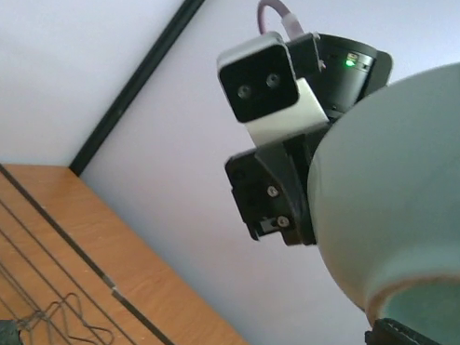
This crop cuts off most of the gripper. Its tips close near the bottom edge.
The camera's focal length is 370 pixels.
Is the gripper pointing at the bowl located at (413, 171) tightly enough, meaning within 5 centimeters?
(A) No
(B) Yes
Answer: (A)
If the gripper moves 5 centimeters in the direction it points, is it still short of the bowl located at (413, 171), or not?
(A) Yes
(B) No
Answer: (B)
